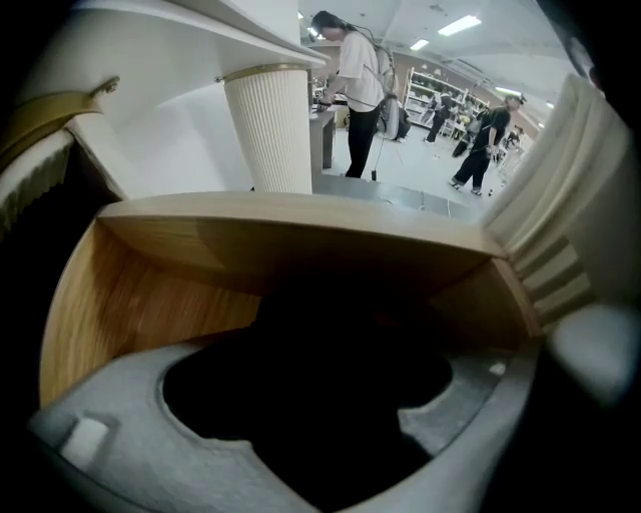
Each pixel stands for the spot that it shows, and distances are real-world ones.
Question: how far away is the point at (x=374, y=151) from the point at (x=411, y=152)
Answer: Roughly 87.0 centimetres.

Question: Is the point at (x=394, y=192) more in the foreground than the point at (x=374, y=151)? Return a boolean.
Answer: True

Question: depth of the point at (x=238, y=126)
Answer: Roughly 37.9 centimetres.

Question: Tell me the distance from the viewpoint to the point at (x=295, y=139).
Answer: Roughly 47.2 centimetres.

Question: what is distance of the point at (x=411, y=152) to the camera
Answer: Roughly 237.2 centimetres.

